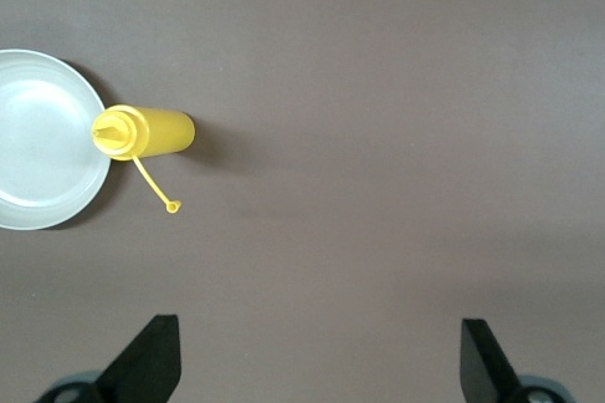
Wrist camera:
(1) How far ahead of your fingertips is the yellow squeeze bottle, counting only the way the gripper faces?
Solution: 24.9 centimetres
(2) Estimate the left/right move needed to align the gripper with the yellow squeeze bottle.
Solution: Left by 17.5 centimetres
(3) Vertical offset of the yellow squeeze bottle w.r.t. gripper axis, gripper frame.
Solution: Up by 4.8 centimetres
